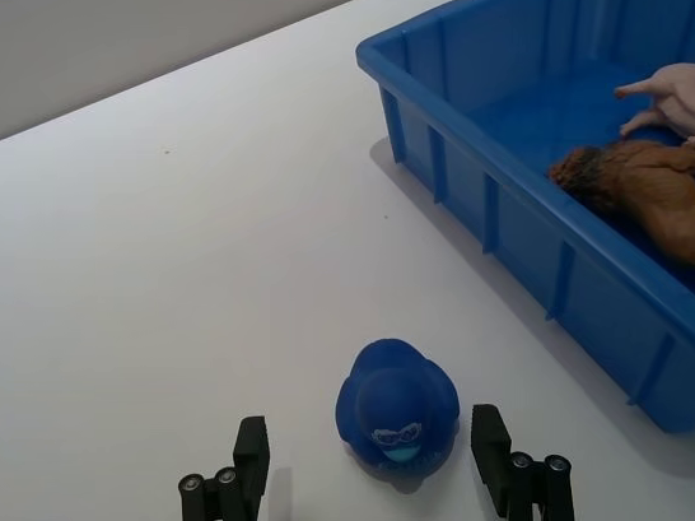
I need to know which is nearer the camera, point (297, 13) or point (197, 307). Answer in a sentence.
The nearer to the camera, of point (297, 13) and point (197, 307), is point (197, 307).
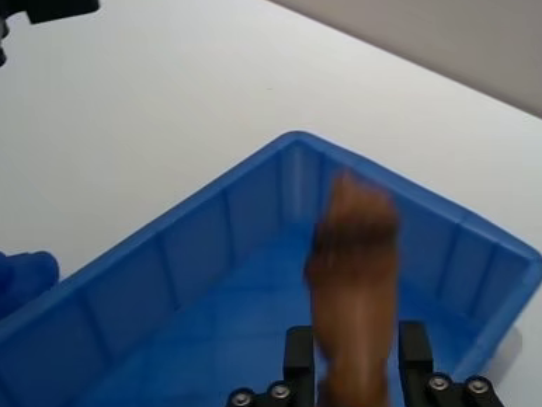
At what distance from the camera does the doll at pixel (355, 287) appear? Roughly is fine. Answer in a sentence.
The distance between the lens and the doll at pixel (355, 287) is 16 cm.
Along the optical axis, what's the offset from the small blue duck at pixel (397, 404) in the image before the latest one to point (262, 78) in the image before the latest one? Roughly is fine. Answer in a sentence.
Taking the small blue duck at pixel (397, 404) in the image before the latest one as the reference, point (262, 78) in the image before the latest one is farther away by 26 cm.
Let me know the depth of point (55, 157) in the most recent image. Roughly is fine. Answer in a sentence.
The estimated depth of point (55, 157) in the most recent image from the camera is 47 cm.
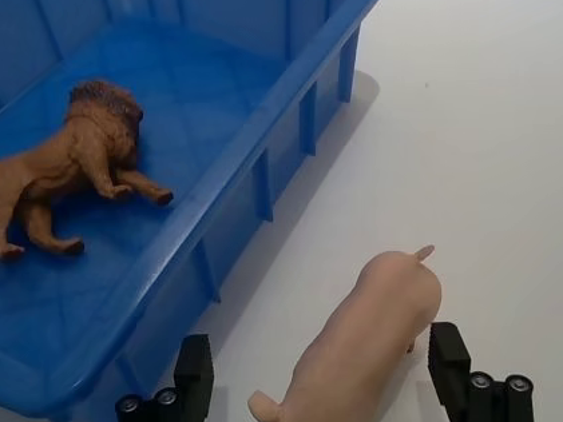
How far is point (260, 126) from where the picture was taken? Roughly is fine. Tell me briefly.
Point (260, 126) is at a depth of 19 cm.
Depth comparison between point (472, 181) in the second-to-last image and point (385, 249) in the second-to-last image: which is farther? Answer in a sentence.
Out of point (472, 181) in the second-to-last image and point (385, 249) in the second-to-last image, the one further from the camera is point (472, 181) in the second-to-last image.
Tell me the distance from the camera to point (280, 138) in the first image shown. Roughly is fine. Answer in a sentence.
The z-distance from the camera to point (280, 138) in the first image shown is 37 cm.
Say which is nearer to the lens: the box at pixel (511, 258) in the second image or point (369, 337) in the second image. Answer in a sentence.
Out of the box at pixel (511, 258) in the second image and point (369, 337) in the second image, closest to the camera is point (369, 337) in the second image.
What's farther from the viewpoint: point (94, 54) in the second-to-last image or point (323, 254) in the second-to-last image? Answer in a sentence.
Out of point (94, 54) in the second-to-last image and point (323, 254) in the second-to-last image, the one further from the camera is point (94, 54) in the second-to-last image.
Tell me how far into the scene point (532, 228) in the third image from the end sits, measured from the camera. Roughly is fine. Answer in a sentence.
Point (532, 228) in the third image from the end has a depth from the camera of 20 cm.
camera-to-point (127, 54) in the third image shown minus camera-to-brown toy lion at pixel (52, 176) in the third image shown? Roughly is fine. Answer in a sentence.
Relative to the brown toy lion at pixel (52, 176) in the third image shown, point (127, 54) in the third image shown is further back by 9 cm.
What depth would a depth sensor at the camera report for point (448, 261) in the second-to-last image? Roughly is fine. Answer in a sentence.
The z-distance from the camera to point (448, 261) in the second-to-last image is 32 cm.
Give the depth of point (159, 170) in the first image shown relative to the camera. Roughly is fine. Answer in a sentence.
The distance between the lens and point (159, 170) in the first image shown is 37 cm.
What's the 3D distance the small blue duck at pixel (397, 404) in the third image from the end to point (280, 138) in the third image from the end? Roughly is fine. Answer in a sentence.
The distance from the small blue duck at pixel (397, 404) in the third image from the end to point (280, 138) in the third image from the end is 25 cm.
